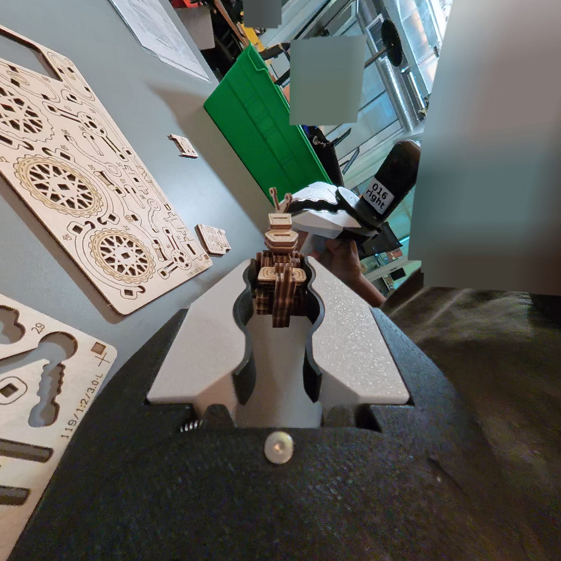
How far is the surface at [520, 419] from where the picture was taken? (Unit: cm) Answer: around 17.4 centimeters
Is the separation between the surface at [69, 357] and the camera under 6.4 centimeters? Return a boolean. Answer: false
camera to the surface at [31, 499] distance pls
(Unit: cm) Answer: around 6.9 centimeters
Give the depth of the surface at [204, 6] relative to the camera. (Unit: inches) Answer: around 85.8 inches
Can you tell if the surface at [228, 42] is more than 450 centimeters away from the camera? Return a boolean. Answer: false
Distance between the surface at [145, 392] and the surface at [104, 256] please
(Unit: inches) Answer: around 3.5 inches
